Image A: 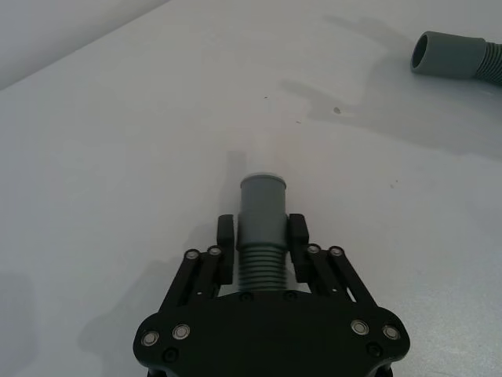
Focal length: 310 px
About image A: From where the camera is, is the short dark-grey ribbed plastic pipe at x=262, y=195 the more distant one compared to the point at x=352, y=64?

no

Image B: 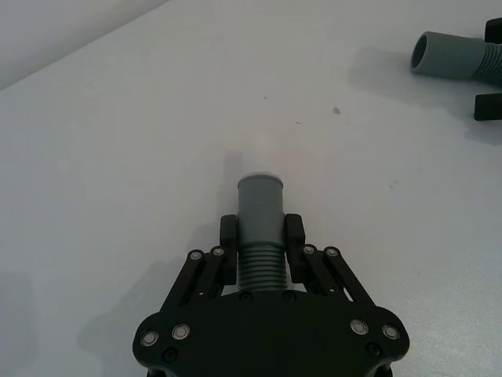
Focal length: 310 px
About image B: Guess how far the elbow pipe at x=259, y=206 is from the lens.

16.5 centimeters

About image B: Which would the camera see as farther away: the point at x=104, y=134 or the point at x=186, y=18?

the point at x=186, y=18

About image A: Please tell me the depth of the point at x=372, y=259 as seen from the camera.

17.5 centimeters

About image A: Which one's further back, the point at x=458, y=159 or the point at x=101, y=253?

the point at x=458, y=159

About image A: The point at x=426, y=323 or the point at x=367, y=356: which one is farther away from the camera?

the point at x=426, y=323

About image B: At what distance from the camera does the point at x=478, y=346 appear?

16.5 centimeters

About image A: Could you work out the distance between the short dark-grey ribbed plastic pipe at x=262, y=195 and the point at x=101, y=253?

10.2 centimeters

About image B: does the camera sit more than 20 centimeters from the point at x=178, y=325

no

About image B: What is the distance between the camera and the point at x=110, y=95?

24.5 centimeters

